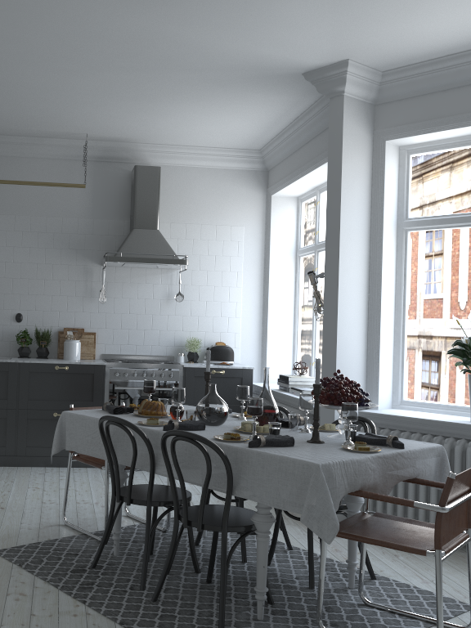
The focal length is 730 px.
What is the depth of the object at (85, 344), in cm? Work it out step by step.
Edge pixels: (57, 344), (95, 344)
Physical size ≈ 40.5 cm
Size in the image = 95 − 57 = 38 px
Depth = focal length × physical size ÷ size in the image = 730 × 40.5 ÷ 38 = 778.0 cm
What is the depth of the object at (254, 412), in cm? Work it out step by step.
Edge pixels: (256, 397), (252, 439)
Physical size ≈ 21.8 cm
Size in the image = √((256 − 252)² + (439 − 397)²) = 42 px
Depth = focal length × physical size ÷ size in the image = 730 × 21.8 ÷ 42 = 378.9 cm
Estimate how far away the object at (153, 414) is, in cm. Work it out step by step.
Edge pixels: (133, 414), (168, 415)
Physical size ≈ 22.2 cm
Size in the image = √((168 − 133)² + (415 − 414)²) = 35 px
Depth = focal length × physical size ÷ size in the image = 730 × 22.2 ÷ 35 = 463.0 cm
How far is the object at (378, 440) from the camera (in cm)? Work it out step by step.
Edge pixels: (352, 436), (403, 443)
Physical size ≈ 26.3 cm
Size in the image = √((403 − 352)² + (443 − 436)²) = 51 px
Depth = focal length × physical size ÷ size in the image = 730 × 26.3 ÷ 51 = 376.5 cm
